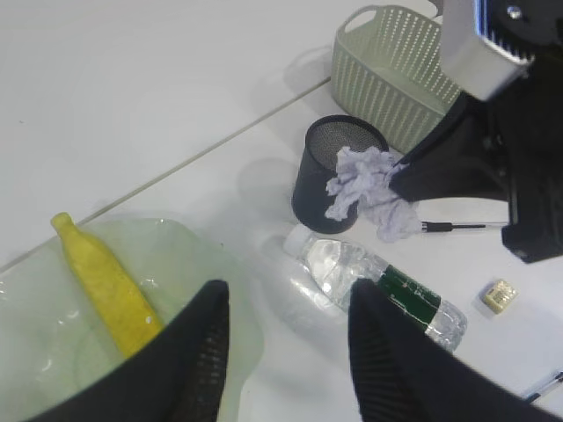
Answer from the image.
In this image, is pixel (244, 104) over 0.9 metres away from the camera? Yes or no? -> No.
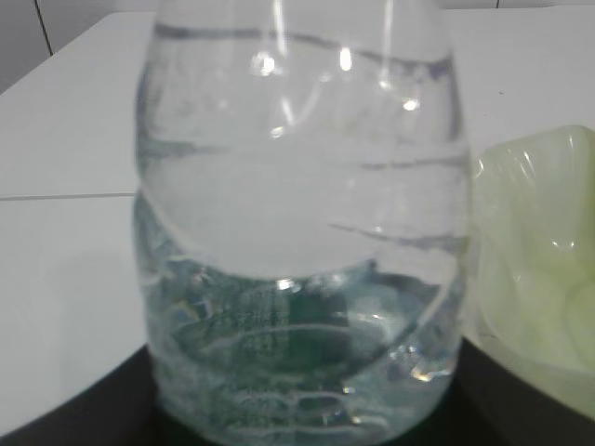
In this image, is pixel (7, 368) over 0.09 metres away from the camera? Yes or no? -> Yes.
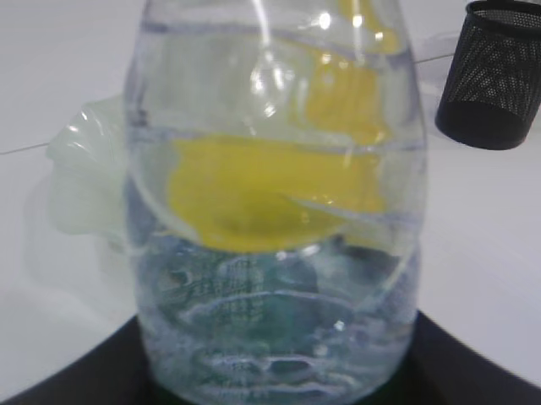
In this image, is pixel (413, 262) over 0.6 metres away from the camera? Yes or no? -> No.
